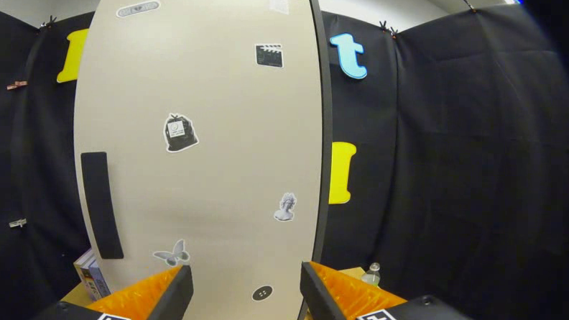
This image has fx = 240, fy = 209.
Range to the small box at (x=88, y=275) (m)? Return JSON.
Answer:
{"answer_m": 0.381}
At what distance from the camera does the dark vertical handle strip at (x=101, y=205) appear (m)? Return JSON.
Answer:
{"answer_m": 0.222}
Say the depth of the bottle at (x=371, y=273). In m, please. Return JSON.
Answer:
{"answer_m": 0.634}
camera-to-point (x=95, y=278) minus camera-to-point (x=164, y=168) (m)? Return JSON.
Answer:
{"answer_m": 0.113}
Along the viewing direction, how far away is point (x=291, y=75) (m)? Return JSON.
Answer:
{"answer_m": 0.364}
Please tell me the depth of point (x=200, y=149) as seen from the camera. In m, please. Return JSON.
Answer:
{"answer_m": 0.298}
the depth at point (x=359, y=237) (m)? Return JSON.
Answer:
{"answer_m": 1.094}
